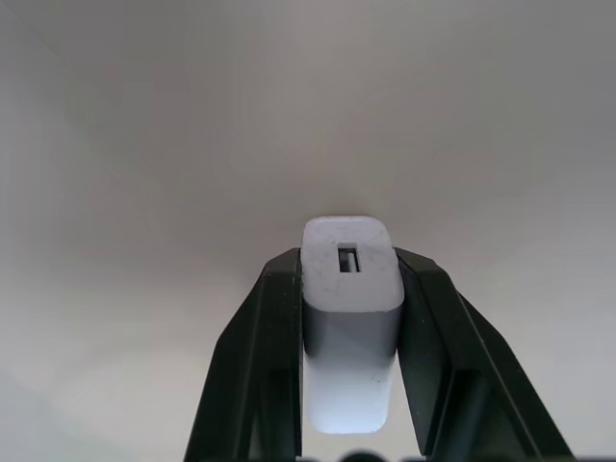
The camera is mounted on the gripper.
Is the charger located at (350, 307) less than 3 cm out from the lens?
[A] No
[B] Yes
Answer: [A] No
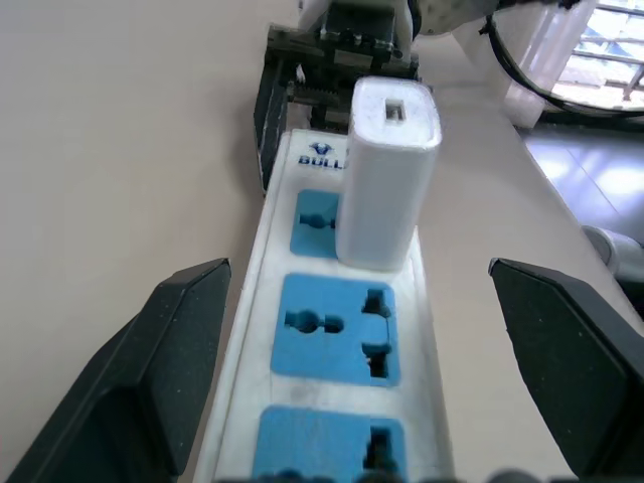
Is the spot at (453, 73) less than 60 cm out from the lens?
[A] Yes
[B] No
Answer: [A] Yes
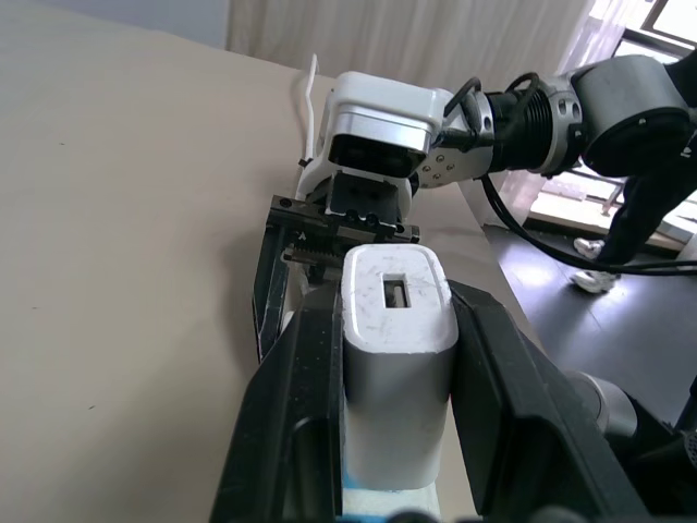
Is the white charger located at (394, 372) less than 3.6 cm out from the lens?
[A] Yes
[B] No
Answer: [B] No
